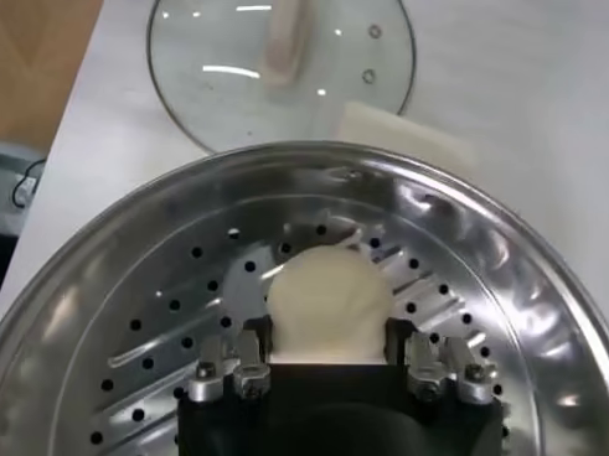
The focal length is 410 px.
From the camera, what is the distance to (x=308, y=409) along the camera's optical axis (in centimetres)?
13.9

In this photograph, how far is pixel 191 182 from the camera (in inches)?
9.88

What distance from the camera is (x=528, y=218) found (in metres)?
0.422

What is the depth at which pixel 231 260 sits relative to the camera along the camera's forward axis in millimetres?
260

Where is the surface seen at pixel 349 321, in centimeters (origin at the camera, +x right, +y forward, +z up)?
(2.4, 21.7, -5.0)

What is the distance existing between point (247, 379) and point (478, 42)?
459 mm

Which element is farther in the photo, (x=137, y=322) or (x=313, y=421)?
(x=137, y=322)

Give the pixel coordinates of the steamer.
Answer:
(502,285)

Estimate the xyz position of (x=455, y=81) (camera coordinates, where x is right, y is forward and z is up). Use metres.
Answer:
(0.166, 0.443, 0.161)

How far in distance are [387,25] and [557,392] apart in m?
0.393

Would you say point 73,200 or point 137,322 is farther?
point 73,200

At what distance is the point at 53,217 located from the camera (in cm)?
39.0

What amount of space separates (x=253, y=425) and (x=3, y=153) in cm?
104.9

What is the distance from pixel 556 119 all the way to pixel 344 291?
37.5 cm

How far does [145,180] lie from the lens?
1.304 ft

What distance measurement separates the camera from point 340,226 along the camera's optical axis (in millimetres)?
263

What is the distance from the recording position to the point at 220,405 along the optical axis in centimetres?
14.3

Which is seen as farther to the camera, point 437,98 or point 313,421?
point 437,98
